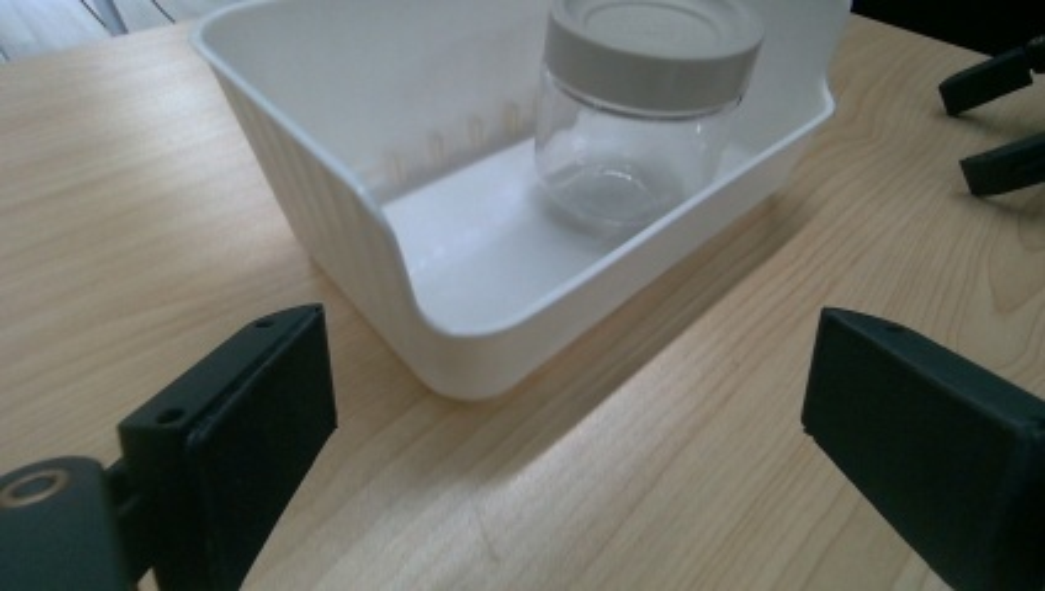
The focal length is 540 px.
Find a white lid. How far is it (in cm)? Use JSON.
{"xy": [646, 55], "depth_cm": 17.1}
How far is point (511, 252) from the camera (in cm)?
23.7
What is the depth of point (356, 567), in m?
0.15
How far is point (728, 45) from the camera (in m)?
0.18
